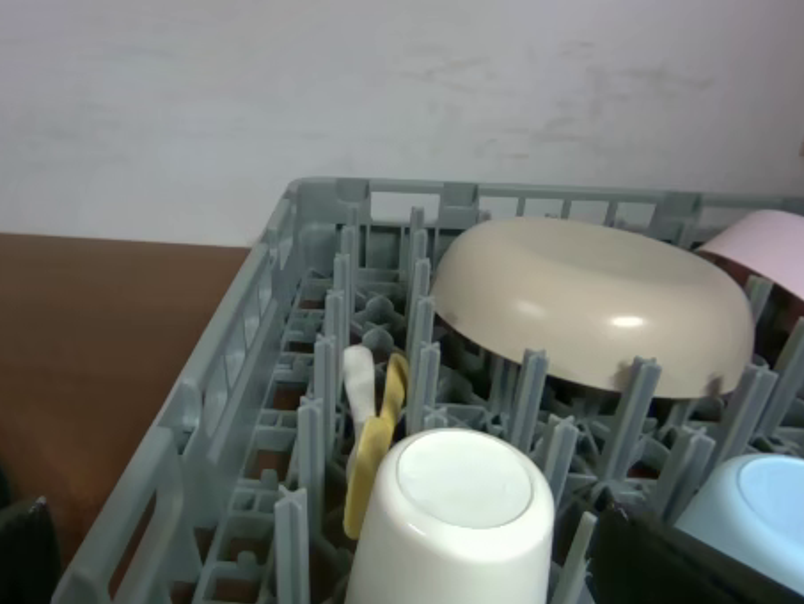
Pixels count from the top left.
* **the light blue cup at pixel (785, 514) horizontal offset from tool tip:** Right by 0.143 metres
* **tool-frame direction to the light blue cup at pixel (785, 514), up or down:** Down
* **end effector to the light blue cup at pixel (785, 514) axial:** 0.066 metres
